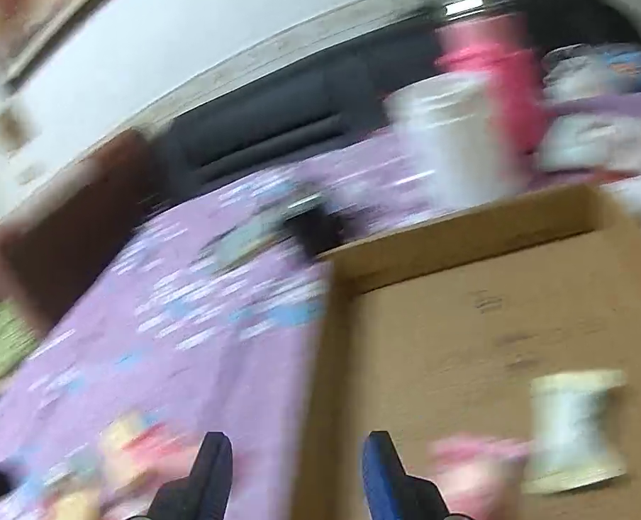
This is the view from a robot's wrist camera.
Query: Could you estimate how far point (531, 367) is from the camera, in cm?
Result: 20.1 cm.
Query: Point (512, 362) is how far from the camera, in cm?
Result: 21.0 cm.
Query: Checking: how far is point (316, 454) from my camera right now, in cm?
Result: 20.2 cm.
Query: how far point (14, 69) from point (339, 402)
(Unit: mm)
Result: 2548 mm.
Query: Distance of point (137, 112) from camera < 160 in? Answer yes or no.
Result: Yes.
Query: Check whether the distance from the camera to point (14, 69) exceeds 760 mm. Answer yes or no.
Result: Yes.
